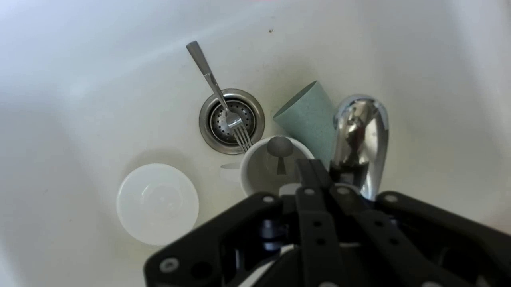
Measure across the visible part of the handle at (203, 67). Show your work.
Actual size ≈ 12.6 cm
Opposite edges: (190, 42), (226, 110)
Size in the image = sqrt((226 - 190)^2 + (110 - 42)^2) = 77 px
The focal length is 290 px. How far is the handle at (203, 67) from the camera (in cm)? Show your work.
Distance from the camera = focal length * actual size / size in the image = 290 * 12.6 / 77 = 47.5 cm
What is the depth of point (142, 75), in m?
0.495
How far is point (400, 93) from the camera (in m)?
0.449
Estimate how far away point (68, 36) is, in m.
0.421
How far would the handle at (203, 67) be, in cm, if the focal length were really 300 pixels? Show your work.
Distance from the camera = focal length * actual size / size in the image = 300 * 12.6 / 77 = 49.1 cm
